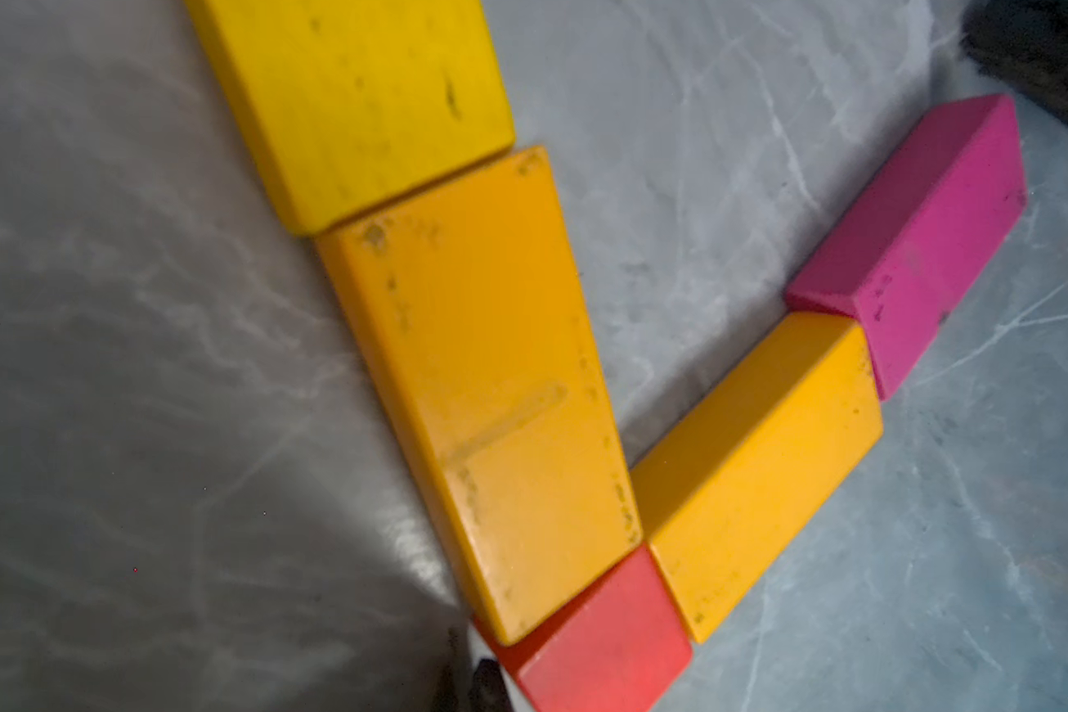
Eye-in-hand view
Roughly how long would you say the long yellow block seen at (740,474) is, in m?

0.061

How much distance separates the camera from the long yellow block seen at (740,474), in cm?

10.2

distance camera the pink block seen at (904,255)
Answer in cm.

11.2

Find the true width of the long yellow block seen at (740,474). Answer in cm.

3.3

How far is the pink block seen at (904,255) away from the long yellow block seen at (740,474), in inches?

2.2

